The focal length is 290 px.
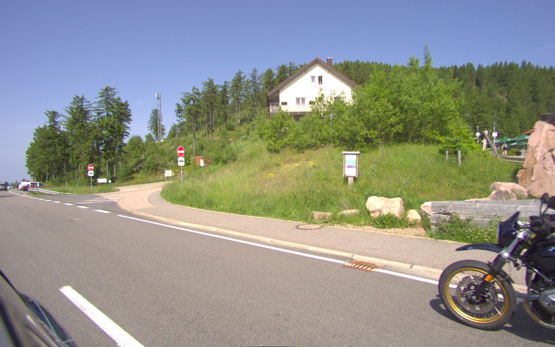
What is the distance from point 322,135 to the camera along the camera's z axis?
72.7ft

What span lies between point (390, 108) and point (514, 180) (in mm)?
7086

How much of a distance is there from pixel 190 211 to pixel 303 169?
663cm

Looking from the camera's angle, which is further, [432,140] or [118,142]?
[118,142]

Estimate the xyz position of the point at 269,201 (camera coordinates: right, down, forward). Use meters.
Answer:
(-0.12, 0.99, 10.13)

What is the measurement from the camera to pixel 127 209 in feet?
44.6

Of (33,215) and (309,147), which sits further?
(309,147)

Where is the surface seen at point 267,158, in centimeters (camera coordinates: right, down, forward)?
(-43, -112, 2374)

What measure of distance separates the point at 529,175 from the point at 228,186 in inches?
466

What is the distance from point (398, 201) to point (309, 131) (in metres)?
14.4

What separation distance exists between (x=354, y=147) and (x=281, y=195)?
7547 mm

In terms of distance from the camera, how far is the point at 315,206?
9.18 meters

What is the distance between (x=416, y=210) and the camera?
25.7ft

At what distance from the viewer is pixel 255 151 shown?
2601 centimetres

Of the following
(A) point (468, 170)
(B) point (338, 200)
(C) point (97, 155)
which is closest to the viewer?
(B) point (338, 200)

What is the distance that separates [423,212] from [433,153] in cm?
677

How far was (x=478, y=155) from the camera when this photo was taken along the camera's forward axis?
43.3 feet

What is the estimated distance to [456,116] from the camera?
15463 mm

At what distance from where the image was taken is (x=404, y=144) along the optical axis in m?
15.7

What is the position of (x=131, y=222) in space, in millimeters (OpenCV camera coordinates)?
(-4955, 1680, 10059)

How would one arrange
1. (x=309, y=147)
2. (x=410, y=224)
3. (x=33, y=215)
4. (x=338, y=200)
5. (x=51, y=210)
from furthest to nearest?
(x=309, y=147) → (x=51, y=210) → (x=33, y=215) → (x=338, y=200) → (x=410, y=224)

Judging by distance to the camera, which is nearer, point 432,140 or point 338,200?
point 338,200

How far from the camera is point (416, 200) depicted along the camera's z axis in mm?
8500
